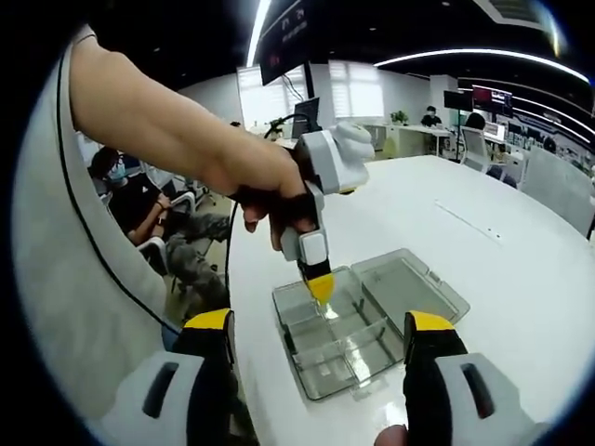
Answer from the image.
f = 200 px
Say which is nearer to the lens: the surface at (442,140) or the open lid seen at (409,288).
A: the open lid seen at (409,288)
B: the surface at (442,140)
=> A
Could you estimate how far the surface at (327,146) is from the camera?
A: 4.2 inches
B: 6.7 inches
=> B
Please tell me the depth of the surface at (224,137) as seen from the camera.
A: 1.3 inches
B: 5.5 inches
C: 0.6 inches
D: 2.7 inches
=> B
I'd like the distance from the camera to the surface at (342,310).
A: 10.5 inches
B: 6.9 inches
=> A
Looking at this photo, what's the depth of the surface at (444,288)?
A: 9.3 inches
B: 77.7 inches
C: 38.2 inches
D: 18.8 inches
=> A
